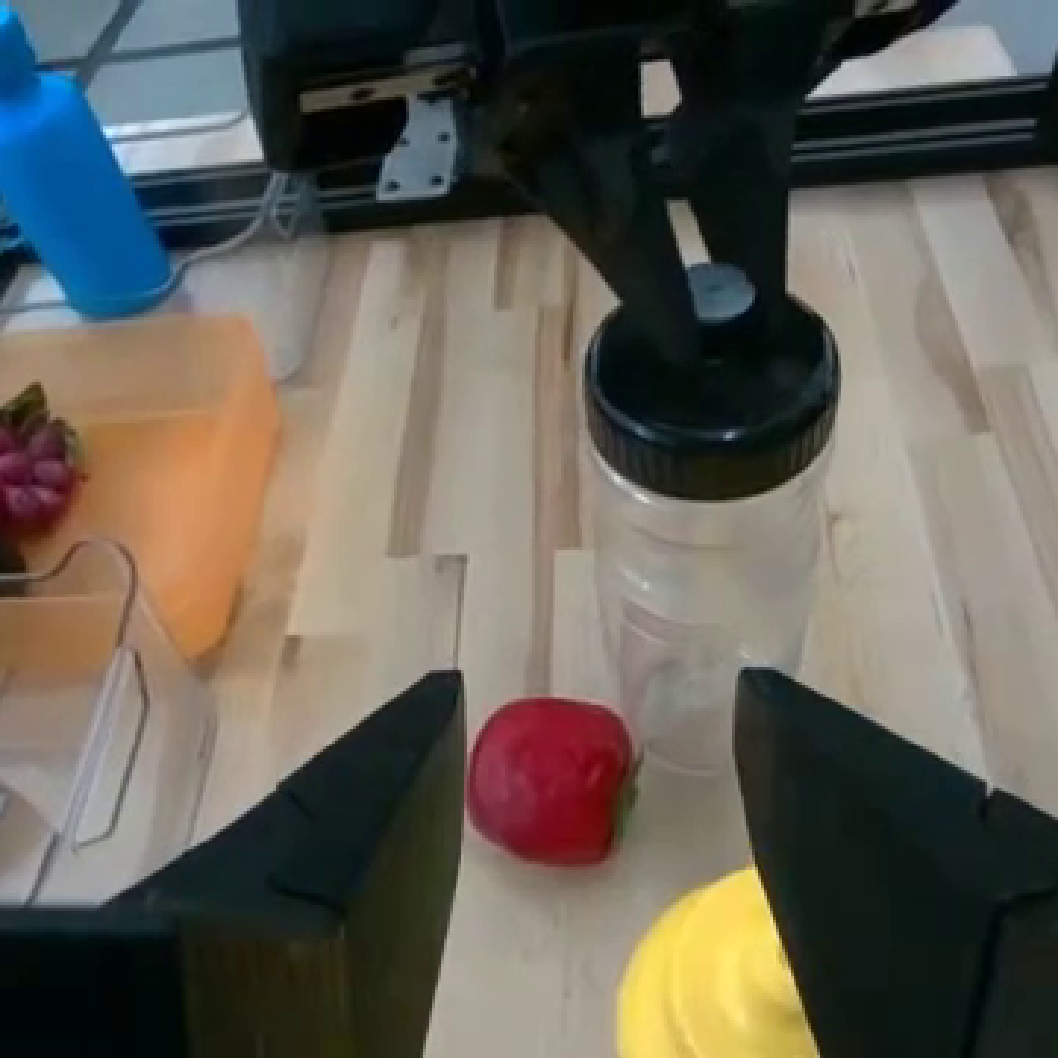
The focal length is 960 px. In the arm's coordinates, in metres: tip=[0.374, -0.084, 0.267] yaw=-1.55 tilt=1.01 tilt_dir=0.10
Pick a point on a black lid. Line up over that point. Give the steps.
Black lid: at (709, 427)
Spot straight below the gripper: (646, 985)
Gap right in the image ≈ 0.026 m
Gap up in the image ≈ 0.110 m
Image right, in the arm's axes = (cos(yaw), sin(yaw)) = (cos(-1.55), sin(-1.55)) = (0.021, -1.000)
Image up, in the arm's axes = (-sin(yaw), cos(yaw)) = (1.000, 0.021)
Move = gap right × image right + gap up × image up = 0.026 × (0.021, -1.000) + 0.110 × (1.000, 0.021) = (0.111, -0.024) m
Goal = tip + move = (0.374, -0.084) + (0.111, -0.024) = (0.485, -0.108) m
Length of the move = √(0.111² + (-0.024)²) = 0.114 m
Lined up before moving (within 0.02 m)? 0.114 ≥ 0.02, so no
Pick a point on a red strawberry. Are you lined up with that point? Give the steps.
Red strawberry: at (553, 750)
Spot straight below the gripper: (646, 985)
Gap right in the image ≈ -0.029 m
Gap up in the image ≈ 0.100 m
Image right, in the arm's axes = (cos(yaw), sin(yaw)) = (cos(-1.55), sin(-1.55)) = (0.021, -1.000)
Image up, in the arm's axes = (-sin(yaw), cos(yaw)) = (1.000, 0.021)
Move = gap right × image right + gap up × image up = -0.029 × (0.021, -1.000) + 0.100 × (1.000, 0.021) = (0.099, 0.031) m
Goal = tip + move = (0.374, -0.084) + (0.099, 0.031) = (0.473, -0.053) m
Length of the move = √(0.099² + 0.031²) = 0.104 m
Lined up (within 0.02 m)? 0.104 ≥ 0.02, so no
